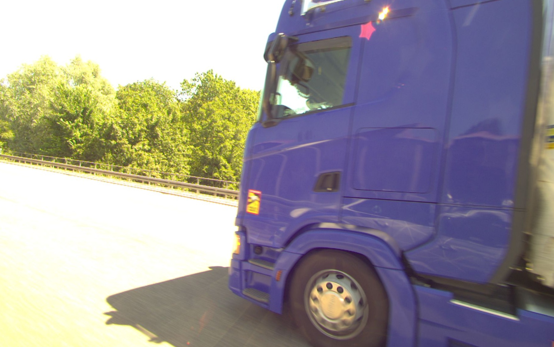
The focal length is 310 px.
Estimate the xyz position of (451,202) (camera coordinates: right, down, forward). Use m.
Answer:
(1.34, 0.21, 2.38)

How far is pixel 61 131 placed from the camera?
3486cm

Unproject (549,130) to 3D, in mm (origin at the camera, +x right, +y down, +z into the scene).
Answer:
(1860, -281, 2125)

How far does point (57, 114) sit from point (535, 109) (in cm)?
4090

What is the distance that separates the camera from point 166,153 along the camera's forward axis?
105 feet

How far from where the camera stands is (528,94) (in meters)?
2.20

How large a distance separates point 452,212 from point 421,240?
31cm

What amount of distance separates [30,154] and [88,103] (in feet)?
36.1

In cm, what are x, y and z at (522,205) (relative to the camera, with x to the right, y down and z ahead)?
(172, 22, 217)

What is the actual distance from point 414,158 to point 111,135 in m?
31.2

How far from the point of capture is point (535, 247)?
6.86 feet

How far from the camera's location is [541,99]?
2.15 m

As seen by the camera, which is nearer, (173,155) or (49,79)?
(173,155)

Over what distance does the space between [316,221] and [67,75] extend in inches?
2060

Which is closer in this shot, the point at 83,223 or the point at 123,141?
the point at 83,223

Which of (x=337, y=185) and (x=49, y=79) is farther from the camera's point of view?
(x=49, y=79)

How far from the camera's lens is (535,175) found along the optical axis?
2141mm

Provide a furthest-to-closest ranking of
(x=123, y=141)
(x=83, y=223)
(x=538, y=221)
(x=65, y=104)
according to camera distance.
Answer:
(x=65, y=104) → (x=123, y=141) → (x=83, y=223) → (x=538, y=221)

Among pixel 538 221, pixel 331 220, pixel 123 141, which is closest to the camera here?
pixel 538 221

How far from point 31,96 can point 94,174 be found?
65.9 ft

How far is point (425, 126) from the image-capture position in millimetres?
2505

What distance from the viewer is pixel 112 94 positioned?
4130 cm

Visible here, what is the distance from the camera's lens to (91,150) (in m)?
31.2
